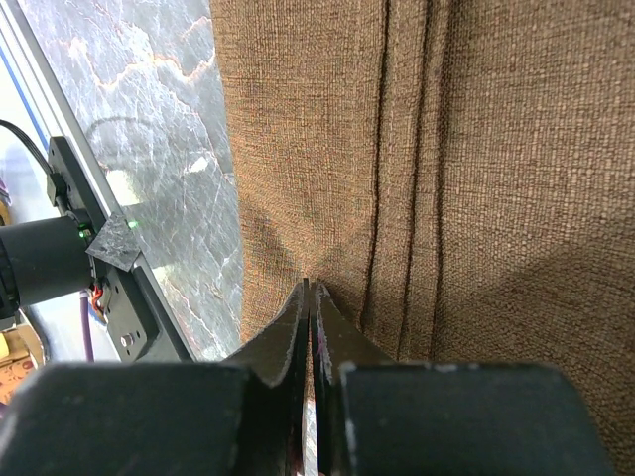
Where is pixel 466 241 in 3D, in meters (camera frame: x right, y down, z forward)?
(0.040, 0.001, 0.104)

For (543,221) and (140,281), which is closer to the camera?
(543,221)

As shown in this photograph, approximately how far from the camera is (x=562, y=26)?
8.1 cm

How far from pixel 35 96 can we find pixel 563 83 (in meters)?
0.439

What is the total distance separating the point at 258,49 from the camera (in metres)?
0.129

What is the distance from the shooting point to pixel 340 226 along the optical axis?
0.415 feet

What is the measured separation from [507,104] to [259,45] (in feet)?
0.266

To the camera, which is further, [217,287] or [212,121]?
[217,287]

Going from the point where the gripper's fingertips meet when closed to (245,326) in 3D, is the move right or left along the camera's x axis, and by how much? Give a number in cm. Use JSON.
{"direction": "left", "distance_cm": 3.0}

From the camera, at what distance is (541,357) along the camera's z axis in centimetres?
9.7

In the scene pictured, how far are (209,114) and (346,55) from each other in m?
0.092

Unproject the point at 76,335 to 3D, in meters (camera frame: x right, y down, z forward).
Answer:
(-0.290, 0.117, 0.467)

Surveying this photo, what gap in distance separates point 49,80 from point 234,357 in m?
0.367

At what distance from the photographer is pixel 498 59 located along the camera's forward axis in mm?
89

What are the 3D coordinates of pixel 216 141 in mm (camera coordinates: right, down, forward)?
(-47, -46, 182)

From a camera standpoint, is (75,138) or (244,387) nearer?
(244,387)

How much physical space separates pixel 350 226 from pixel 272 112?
0.159 feet

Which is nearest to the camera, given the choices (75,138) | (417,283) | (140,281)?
(417,283)

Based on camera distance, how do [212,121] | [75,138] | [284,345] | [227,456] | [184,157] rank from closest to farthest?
[227,456] < [284,345] < [212,121] < [184,157] < [75,138]

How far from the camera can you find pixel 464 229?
103 millimetres

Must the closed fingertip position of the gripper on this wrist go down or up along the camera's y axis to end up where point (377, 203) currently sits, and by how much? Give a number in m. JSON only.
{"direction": "up", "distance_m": 0.031}

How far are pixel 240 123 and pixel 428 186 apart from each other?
75mm

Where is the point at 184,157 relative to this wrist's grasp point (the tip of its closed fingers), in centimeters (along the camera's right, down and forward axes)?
(-6.8, -6.4, 5.7)

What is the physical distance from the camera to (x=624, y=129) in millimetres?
78

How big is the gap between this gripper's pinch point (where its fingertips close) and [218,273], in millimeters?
79

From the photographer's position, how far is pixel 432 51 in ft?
0.317

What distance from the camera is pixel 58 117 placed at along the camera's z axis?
336 mm
